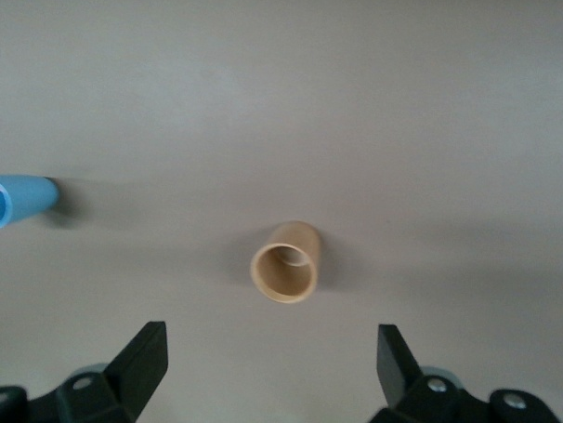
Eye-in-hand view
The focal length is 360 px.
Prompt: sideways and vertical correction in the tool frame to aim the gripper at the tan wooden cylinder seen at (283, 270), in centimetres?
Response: Left by 1.0 centimetres and down by 8.9 centimetres.

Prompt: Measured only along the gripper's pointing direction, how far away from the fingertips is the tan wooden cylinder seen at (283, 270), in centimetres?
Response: 37.6 centimetres.

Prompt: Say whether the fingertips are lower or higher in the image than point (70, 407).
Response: Higher.

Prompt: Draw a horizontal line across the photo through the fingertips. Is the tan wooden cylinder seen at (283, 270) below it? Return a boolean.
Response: False.

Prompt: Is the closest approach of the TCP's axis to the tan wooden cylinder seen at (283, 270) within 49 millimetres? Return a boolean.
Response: False

